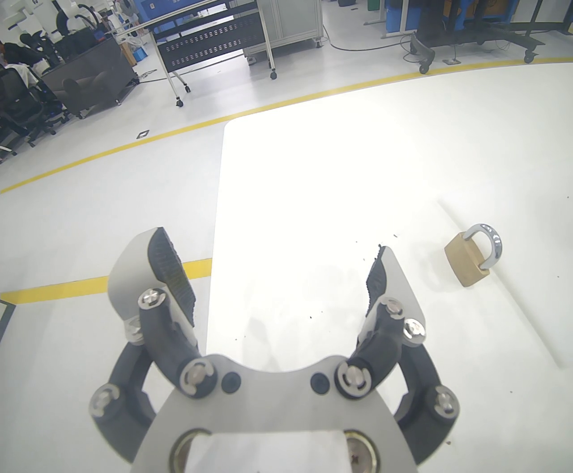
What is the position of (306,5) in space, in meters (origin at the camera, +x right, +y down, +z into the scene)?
(0.294, -2.415, 2.074)

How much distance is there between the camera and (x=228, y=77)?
2460 mm

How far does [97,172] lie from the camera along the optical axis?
185.6 centimetres

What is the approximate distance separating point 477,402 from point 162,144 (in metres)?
2.29

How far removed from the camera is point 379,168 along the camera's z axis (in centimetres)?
30.6

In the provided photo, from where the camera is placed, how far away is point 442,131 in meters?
0.32

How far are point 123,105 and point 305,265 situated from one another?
372.7cm

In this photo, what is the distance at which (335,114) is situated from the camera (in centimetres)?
39.8

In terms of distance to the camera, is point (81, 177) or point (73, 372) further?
point (81, 177)

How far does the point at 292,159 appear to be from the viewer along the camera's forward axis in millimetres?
353

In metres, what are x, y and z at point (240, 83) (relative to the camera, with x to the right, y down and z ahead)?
(-0.411, -1.674, 2.287)

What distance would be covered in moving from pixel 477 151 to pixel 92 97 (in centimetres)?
408.9

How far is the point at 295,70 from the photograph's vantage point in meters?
2.17

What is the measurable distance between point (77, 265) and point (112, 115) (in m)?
2.40

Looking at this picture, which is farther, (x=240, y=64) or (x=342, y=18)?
(x=342, y=18)

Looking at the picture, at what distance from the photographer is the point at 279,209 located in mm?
302

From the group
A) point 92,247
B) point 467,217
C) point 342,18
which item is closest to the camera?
point 467,217

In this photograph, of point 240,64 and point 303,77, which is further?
point 240,64

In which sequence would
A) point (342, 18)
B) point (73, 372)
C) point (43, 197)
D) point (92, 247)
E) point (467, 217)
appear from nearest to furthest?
point (467, 217), point (73, 372), point (92, 247), point (43, 197), point (342, 18)

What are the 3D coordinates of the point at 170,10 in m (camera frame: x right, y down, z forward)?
(-0.897, -1.881, 1.615)

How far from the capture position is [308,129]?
38.9 cm

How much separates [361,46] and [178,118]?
2.12 meters

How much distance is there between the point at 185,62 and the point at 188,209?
172.1 cm
